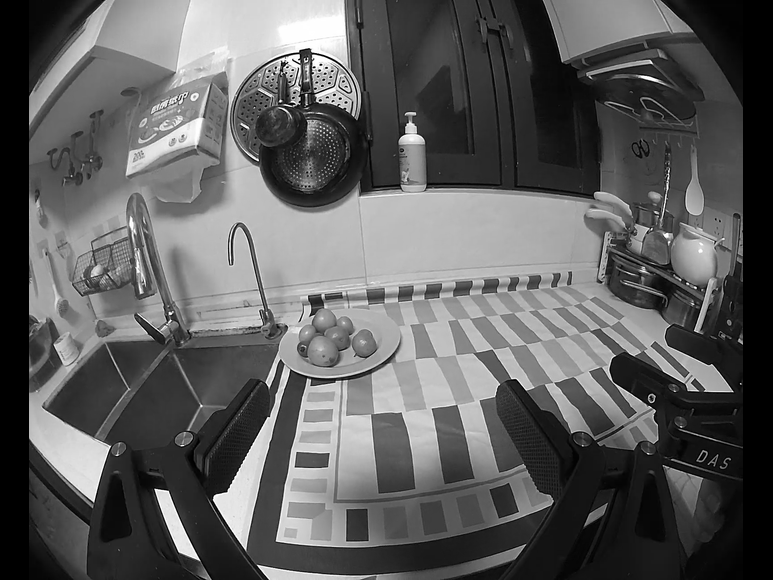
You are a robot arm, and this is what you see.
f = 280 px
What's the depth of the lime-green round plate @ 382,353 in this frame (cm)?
44.2 cm
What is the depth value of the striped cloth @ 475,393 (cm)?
36.0 cm
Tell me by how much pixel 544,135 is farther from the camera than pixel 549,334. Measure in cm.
10.0 cm
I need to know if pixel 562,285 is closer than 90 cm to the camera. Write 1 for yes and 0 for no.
1
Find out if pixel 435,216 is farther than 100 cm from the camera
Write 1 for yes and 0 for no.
0
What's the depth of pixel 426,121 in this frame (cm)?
56.3 cm
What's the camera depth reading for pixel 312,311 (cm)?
63.5 cm
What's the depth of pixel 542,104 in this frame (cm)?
52.6 cm
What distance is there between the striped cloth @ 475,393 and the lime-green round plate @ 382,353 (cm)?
16.3 cm
